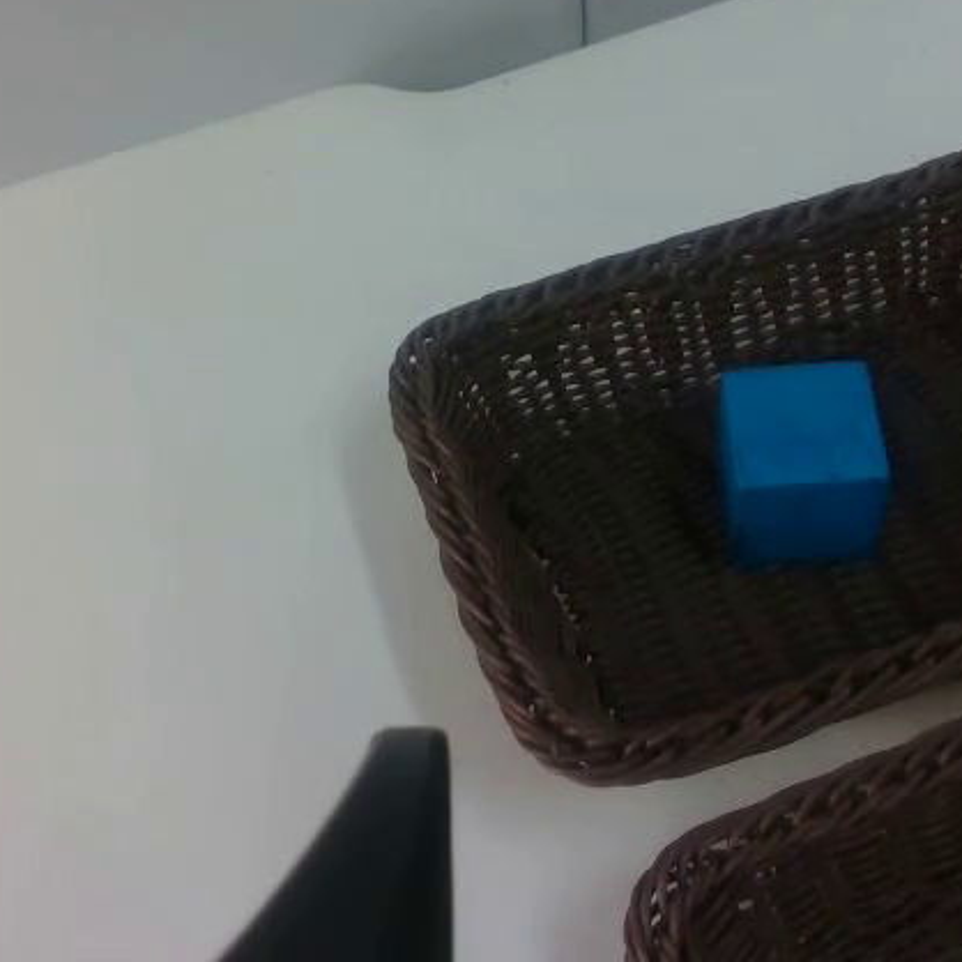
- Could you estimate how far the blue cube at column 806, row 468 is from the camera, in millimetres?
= 461
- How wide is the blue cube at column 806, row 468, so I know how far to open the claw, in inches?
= 2.1
